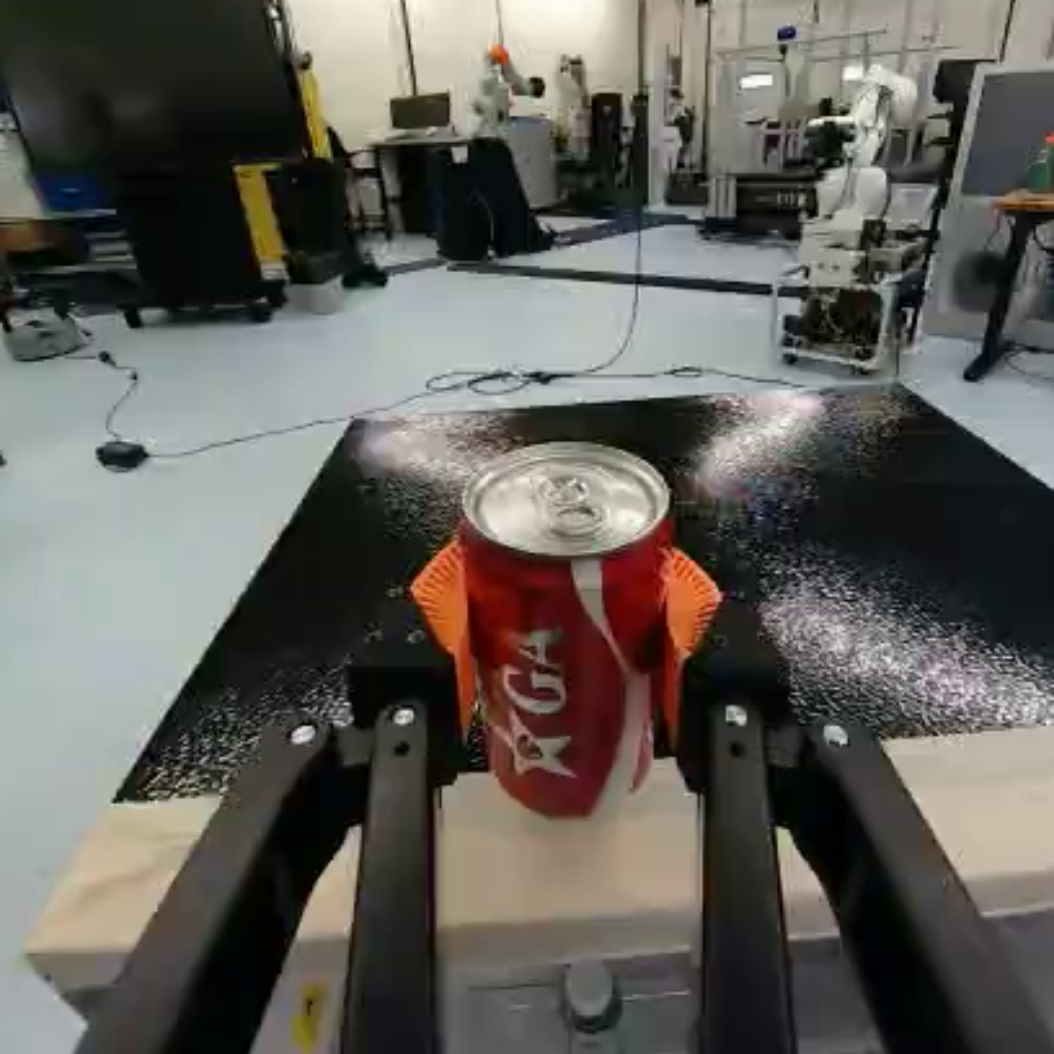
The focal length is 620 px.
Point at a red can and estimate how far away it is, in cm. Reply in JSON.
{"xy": [564, 538], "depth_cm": 15.4}
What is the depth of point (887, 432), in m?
0.459
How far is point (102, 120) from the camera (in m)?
3.124
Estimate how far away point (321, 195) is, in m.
4.100
